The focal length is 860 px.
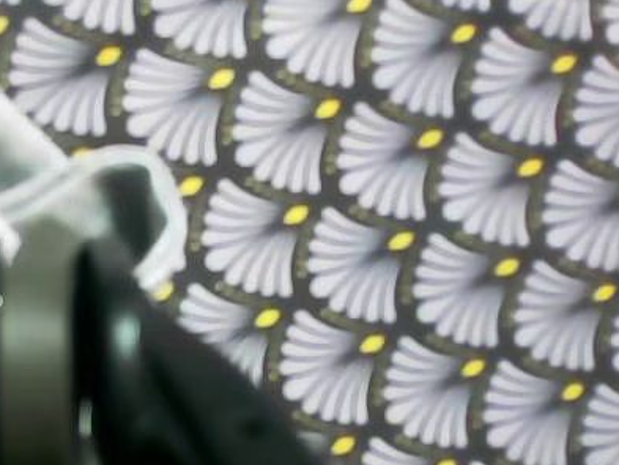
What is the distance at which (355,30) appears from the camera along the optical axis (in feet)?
0.784

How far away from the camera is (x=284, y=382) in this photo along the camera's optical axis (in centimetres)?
22.5

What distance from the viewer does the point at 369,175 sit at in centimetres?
23.7

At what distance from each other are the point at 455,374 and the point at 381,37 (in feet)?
0.291

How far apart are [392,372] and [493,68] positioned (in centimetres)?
8.3

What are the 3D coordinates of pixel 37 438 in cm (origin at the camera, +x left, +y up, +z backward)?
(2.9, -2.2, -8.8)

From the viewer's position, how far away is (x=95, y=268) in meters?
0.101

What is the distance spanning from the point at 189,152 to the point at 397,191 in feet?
0.181

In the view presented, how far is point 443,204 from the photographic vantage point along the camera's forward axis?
0.243m

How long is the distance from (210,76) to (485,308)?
0.093m

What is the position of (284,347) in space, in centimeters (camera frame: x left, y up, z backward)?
(0.7, -2.9, -22.6)

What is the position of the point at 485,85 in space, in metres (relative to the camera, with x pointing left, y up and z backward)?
(-0.042, 0.036, -0.250)

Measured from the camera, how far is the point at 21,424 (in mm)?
87

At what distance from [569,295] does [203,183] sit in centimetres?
10.2

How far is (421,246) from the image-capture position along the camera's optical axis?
240 millimetres

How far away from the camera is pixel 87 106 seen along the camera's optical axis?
0.213m

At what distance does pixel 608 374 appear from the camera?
0.838ft
